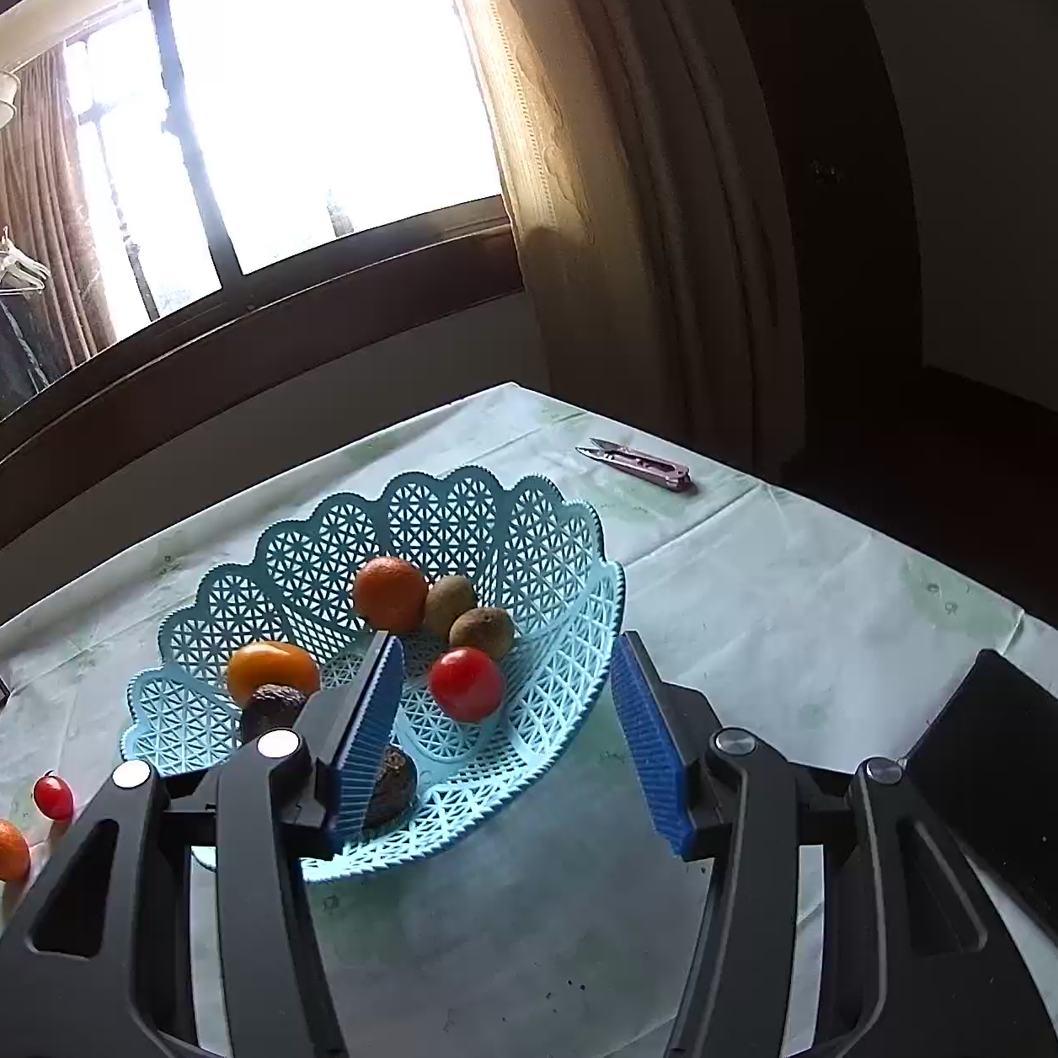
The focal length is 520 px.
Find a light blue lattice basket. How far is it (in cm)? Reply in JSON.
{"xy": [529, 550], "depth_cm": 24.0}
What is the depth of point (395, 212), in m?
0.777
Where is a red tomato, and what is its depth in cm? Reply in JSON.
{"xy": [463, 679], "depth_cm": 19.0}
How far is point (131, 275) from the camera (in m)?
0.626
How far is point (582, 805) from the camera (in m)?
0.157
